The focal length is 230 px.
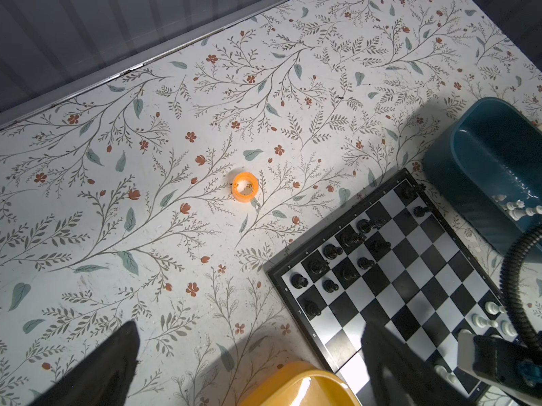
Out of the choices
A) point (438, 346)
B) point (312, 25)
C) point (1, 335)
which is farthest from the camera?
point (312, 25)

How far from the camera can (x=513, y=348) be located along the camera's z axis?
204mm

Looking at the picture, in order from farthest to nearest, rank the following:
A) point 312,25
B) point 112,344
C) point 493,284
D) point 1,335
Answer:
point 312,25 > point 493,284 > point 1,335 > point 112,344

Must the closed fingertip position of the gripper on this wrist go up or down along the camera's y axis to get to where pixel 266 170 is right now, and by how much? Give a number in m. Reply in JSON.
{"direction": "up", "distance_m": 0.099}

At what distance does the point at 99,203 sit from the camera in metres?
0.30

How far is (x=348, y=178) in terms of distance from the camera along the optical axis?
38.9 cm

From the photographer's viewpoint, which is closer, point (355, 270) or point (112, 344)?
point (112, 344)

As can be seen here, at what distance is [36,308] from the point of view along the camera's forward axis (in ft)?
0.83

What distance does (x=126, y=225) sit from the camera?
29.9 centimetres

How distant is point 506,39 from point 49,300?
3.137ft

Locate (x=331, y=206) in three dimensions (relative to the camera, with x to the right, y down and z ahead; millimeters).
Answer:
(93, 5, 371)

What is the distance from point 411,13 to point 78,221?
28.55 inches

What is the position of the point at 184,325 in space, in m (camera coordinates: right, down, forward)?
(-0.113, 0.149, 0.286)

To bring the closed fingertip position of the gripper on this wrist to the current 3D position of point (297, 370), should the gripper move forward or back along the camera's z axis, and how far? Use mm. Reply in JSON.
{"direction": "forward", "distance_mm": 162}

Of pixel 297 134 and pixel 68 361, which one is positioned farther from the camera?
pixel 297 134

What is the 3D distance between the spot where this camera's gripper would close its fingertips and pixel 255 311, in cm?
23.2

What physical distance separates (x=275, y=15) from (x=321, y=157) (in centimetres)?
28.3

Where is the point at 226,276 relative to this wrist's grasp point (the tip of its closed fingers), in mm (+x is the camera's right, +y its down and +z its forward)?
(-53, 45, 218)

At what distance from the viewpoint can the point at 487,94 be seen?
500 millimetres

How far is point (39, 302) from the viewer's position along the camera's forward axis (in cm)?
25.7

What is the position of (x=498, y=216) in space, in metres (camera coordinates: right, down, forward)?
(0.323, 0.018, 0.358)

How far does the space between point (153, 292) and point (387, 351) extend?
289 millimetres

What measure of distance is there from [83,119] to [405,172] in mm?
512

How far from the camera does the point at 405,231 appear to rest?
0.37 meters

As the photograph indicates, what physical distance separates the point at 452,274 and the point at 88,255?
1.690ft

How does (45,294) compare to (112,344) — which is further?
(45,294)

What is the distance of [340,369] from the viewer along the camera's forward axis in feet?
0.98
